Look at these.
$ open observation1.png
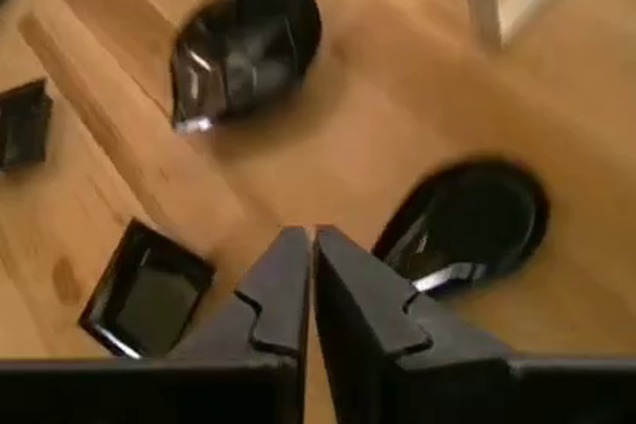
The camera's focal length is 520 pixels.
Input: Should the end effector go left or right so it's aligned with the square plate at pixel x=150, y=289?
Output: I'm going with left.
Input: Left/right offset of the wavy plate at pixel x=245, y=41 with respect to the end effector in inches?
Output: Looks like 0.8 in to the left.
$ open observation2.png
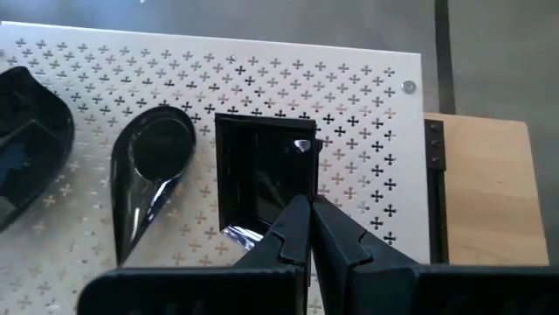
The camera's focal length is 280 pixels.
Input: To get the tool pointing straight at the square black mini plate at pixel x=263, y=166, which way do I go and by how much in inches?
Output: 0.8 in to the left and 0.3 in up in the gripper frame.
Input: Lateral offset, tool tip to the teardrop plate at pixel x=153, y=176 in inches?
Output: About 3.4 in to the left.
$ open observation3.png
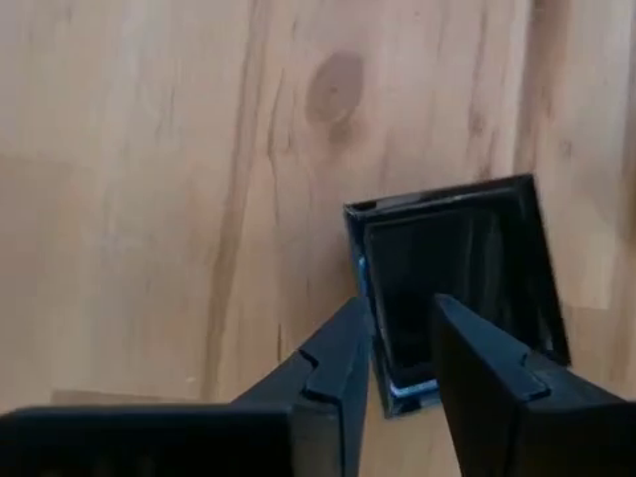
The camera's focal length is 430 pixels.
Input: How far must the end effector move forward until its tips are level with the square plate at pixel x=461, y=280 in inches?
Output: Approximately 1.0 in.
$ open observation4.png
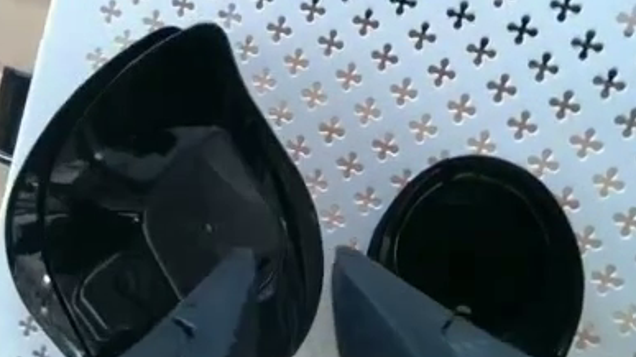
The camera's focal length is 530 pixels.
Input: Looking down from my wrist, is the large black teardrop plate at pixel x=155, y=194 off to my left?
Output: Yes.
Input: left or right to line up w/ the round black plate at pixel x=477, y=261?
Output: From what I can see, right.
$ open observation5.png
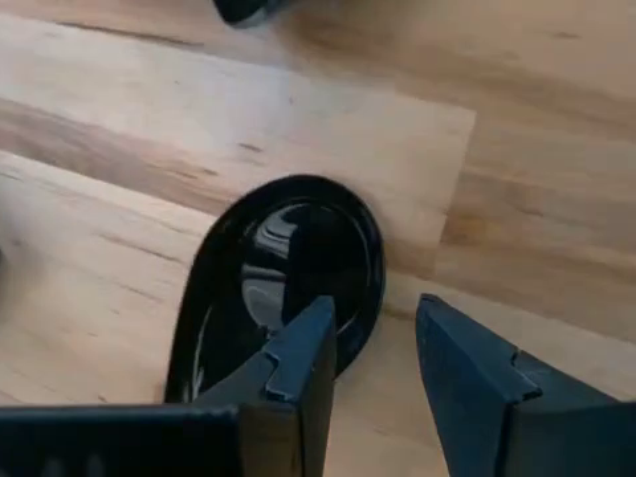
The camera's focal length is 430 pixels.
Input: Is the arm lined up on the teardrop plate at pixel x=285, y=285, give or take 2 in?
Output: Yes.
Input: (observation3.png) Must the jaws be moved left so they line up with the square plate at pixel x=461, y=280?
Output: No.
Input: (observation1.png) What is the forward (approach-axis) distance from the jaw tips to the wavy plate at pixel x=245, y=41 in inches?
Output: About 7.2 in, forward only.
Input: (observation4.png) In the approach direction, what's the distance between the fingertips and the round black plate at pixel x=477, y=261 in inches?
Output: The round black plate at pixel x=477, y=261 is 0.9 in ahead.
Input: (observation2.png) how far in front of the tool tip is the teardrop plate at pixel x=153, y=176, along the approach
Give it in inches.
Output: That'd be 2.1 in.
